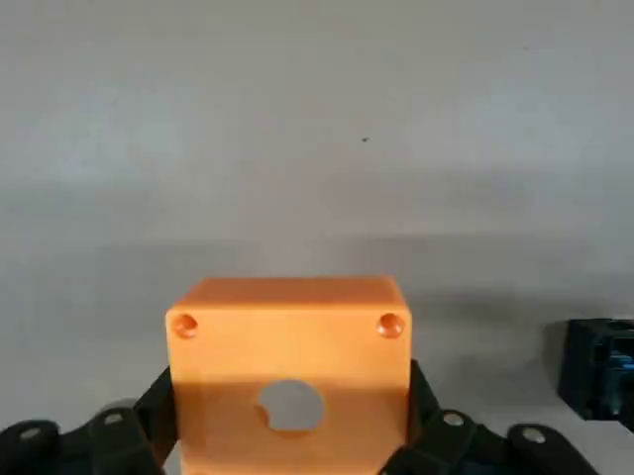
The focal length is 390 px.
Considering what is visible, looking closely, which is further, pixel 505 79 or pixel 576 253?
pixel 576 253

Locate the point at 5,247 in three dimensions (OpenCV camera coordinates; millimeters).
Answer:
(-257, 4, 312)

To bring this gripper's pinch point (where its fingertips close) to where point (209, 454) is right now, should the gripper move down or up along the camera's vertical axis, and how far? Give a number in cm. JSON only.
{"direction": "down", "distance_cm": 1.9}

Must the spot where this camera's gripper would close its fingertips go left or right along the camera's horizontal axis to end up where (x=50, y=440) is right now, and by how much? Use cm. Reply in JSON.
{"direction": "left", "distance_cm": 5.8}

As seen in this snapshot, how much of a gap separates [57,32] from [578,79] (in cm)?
39.7

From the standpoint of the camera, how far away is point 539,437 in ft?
0.295

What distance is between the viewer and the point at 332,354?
0.388 ft

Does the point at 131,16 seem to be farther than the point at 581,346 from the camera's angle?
No

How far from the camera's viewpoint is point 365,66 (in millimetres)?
292

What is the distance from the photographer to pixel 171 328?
0.386ft

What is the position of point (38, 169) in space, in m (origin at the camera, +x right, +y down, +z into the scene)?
(-0.222, -0.058, 0.301)

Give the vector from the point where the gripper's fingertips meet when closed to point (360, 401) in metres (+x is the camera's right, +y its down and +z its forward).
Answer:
(0.021, -0.001, -0.035)

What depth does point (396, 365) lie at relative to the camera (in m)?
0.119

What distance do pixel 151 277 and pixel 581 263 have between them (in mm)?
363

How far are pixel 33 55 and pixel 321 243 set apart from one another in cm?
26.0

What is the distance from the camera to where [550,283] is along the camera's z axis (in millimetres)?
328

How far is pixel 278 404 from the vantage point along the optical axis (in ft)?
1.128

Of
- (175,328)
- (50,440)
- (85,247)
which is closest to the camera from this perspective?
(50,440)

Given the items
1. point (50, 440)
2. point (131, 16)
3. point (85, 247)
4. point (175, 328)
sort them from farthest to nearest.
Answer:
point (85, 247) > point (131, 16) > point (175, 328) > point (50, 440)

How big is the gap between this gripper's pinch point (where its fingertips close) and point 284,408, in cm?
21.4

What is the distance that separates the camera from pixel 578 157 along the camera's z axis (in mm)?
308

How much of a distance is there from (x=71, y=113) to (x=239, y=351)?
0.905 feet

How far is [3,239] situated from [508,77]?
0.424 metres

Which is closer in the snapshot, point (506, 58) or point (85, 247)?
point (506, 58)

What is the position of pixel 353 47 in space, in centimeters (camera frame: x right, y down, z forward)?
(2.6, -14.8, 28.9)

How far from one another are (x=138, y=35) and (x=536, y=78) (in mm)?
306

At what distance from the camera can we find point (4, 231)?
0.309 metres
